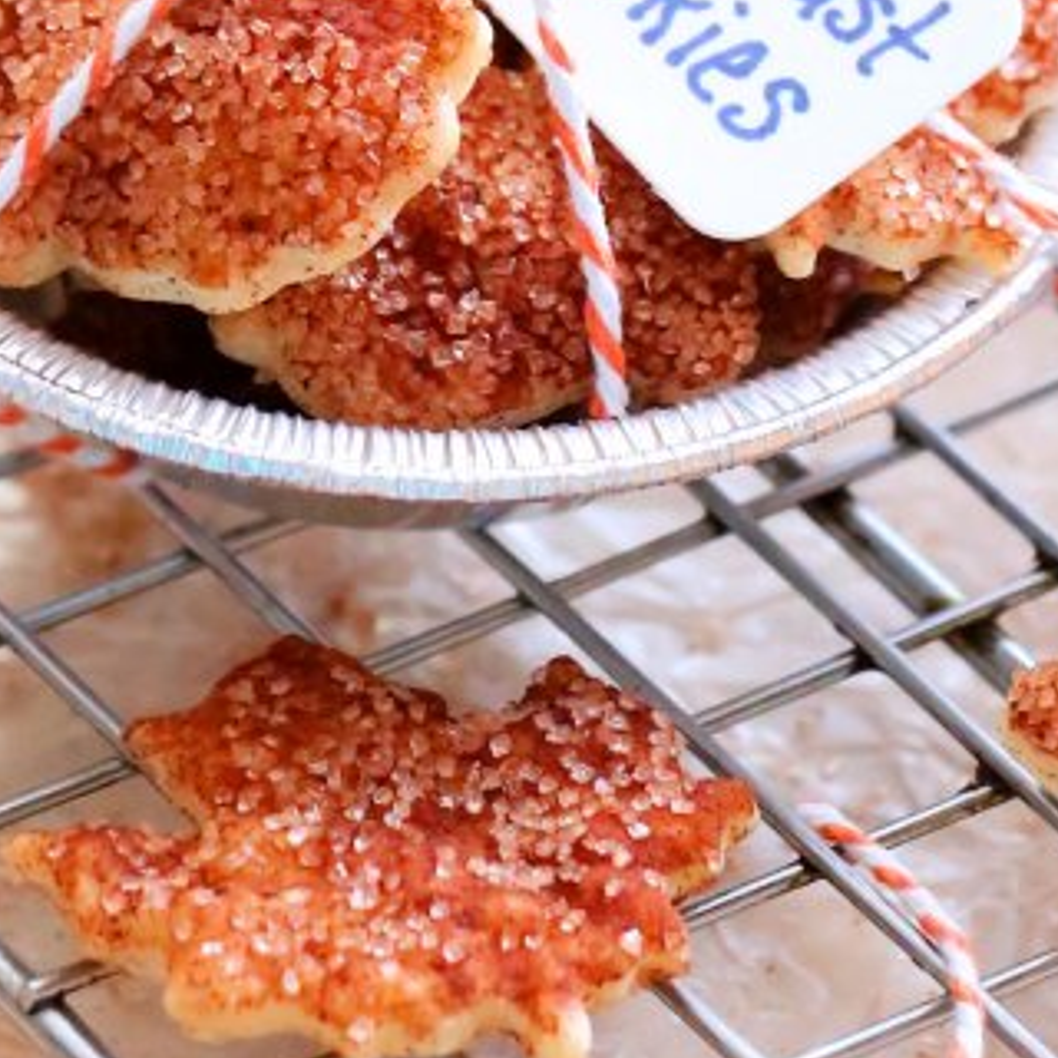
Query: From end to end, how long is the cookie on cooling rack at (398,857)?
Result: 58mm
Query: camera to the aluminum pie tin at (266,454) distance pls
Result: 421mm
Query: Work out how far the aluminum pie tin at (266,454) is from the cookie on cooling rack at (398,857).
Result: 34mm
